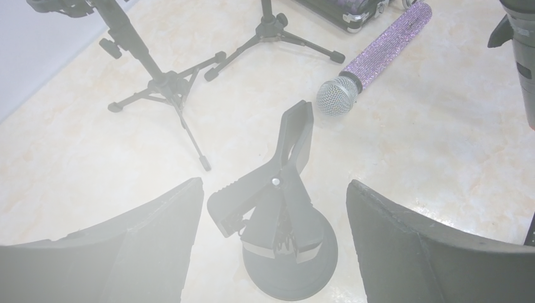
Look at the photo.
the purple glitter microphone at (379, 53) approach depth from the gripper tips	10 in.
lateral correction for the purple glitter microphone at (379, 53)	Right.
